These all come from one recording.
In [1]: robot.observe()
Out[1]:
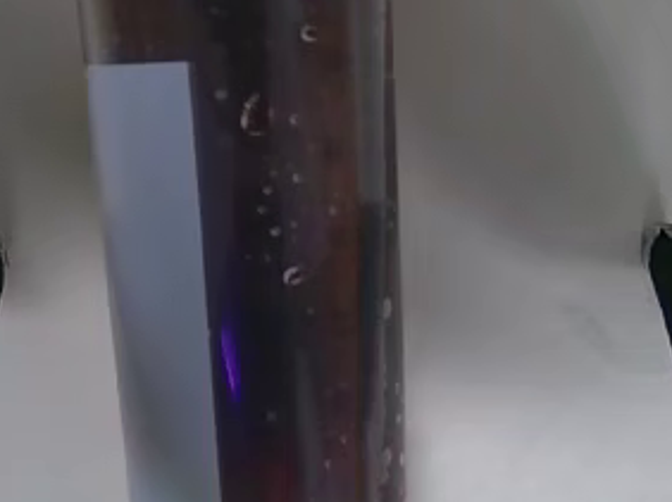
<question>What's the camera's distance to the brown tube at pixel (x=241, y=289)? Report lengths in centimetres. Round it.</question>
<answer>8 centimetres.</answer>
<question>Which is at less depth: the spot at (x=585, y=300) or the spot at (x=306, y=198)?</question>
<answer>The spot at (x=306, y=198).</answer>
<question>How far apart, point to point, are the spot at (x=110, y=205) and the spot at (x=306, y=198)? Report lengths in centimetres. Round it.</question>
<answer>2 centimetres.</answer>
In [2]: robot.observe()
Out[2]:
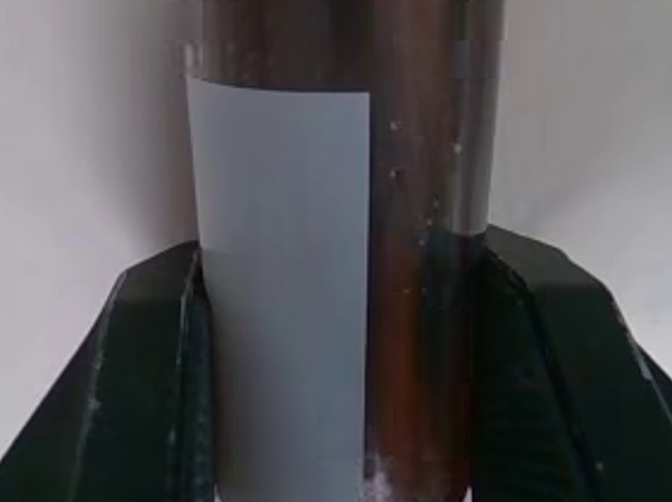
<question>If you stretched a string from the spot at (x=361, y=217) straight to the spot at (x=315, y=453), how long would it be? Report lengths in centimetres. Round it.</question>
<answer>2 centimetres.</answer>
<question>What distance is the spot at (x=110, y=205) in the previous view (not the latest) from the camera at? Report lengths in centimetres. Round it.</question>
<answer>9 centimetres.</answer>
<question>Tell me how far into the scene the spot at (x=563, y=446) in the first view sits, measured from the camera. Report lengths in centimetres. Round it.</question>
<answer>11 centimetres.</answer>
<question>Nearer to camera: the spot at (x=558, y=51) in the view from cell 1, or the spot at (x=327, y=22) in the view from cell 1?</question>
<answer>The spot at (x=327, y=22) in the view from cell 1.</answer>
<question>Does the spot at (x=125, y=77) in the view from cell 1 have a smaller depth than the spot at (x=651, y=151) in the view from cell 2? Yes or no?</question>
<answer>Yes.</answer>
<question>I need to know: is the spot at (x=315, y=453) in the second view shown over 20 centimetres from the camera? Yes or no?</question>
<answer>No.</answer>
